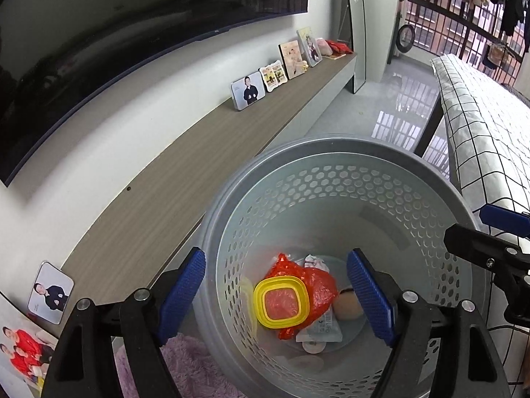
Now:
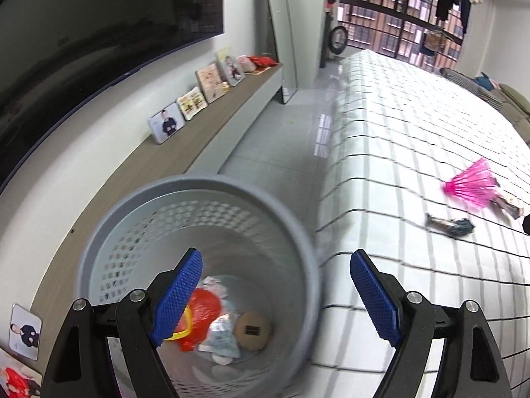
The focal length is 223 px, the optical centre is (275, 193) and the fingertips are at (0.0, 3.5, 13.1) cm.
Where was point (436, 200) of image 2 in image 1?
out of view
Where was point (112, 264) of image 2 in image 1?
[240, 230]
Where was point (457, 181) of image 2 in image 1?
out of view
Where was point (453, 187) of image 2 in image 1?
out of view
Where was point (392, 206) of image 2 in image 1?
[524, 201]
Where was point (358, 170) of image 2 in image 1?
[497, 166]
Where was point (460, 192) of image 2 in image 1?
out of view
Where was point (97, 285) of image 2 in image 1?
[224, 258]
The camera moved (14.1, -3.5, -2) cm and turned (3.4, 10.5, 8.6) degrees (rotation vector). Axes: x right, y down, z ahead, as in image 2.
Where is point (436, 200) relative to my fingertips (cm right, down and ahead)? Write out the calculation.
In image 1: out of view, so can't triangulate
Estimated depth ≈ 21.2 cm
Right of the camera ≈ 19.0 cm
Down from the camera ≈ 0.8 cm
Offset = (right, down, depth) - fingertips = (19.0, 0.8, 21.2) - (0.0, 3.5, 13.1) = (19.0, -2.7, 8.1) cm
Would the fingertips close on that exact spot? no
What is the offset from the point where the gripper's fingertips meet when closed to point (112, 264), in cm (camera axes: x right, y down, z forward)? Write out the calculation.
In image 1: (240, 230)
Lens distortion: too large to triangulate
Estimated depth ≈ 21.5 cm
Right of the camera ≈ -20.6 cm
Down from the camera ≈ 9.0 cm
Offset = (right, down, depth) - fingertips = (-20.6, 9.0, 21.5) - (0.0, 3.5, 13.1) = (-20.6, 5.5, 8.4) cm
Would the fingertips close on that exact spot? no
